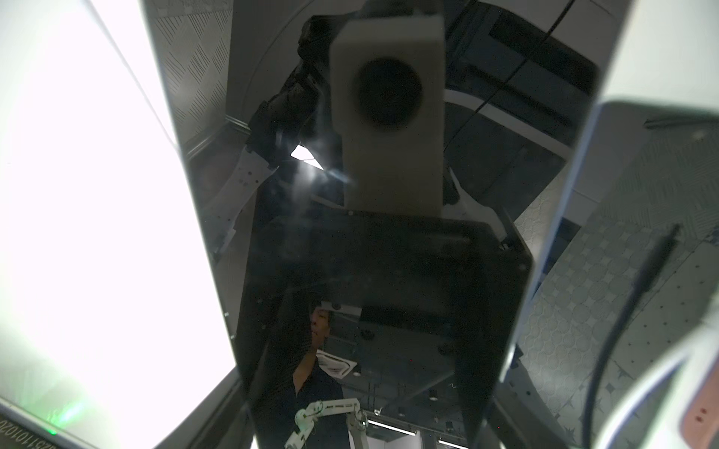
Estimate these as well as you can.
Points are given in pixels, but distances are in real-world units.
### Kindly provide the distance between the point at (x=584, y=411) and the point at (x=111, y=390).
10.4 in

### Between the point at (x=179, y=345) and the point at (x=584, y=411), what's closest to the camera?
the point at (x=584, y=411)

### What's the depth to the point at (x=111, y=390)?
6.1 in

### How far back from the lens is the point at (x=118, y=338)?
5.9 in

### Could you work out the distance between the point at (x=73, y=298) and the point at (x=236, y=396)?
5.9 in

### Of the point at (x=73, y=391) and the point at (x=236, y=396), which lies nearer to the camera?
the point at (x=236, y=396)

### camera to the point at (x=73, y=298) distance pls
5.8 in

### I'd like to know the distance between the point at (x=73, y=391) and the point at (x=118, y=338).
2.1 in

